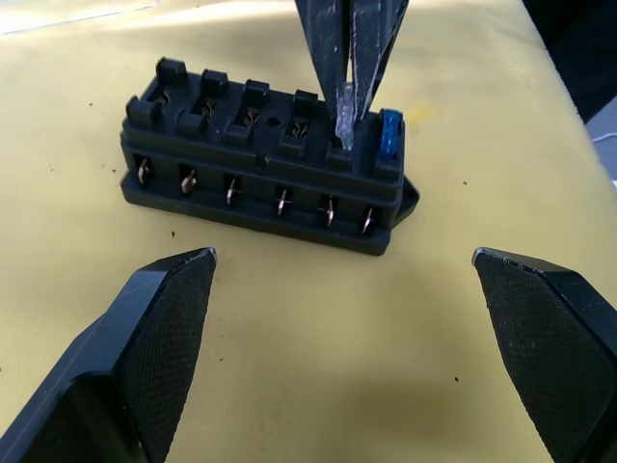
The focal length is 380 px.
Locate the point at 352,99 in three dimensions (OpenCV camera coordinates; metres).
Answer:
(0.013, -0.036, 0.105)

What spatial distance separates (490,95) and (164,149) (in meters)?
0.160

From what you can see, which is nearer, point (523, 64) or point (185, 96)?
point (185, 96)

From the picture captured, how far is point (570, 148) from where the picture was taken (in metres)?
0.173

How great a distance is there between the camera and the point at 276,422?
3.83 inches

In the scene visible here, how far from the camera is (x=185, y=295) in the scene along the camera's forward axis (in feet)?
0.268

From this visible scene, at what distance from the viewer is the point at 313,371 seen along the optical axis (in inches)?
4.16

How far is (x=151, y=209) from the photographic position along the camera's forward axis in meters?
0.134

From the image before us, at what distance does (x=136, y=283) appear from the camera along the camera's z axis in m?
0.074

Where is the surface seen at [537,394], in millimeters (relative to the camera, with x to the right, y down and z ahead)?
(47, 33, 75)

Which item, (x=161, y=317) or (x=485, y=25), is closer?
(x=161, y=317)

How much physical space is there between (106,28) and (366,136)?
0.516 feet

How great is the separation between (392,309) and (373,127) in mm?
59

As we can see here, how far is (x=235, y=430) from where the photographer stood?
9.6cm

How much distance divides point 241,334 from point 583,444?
8.1 cm

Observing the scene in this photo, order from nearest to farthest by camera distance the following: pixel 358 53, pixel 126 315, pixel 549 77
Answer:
1. pixel 126 315
2. pixel 358 53
3. pixel 549 77

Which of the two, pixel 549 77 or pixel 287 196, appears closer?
pixel 287 196

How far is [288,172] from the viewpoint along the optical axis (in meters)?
0.117

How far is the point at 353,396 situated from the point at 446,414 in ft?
0.079

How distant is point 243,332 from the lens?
11.1cm

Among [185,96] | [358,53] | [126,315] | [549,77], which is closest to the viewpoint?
[126,315]

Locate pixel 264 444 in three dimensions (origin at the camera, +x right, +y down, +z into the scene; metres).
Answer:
(-0.010, 0.054, 0.094)
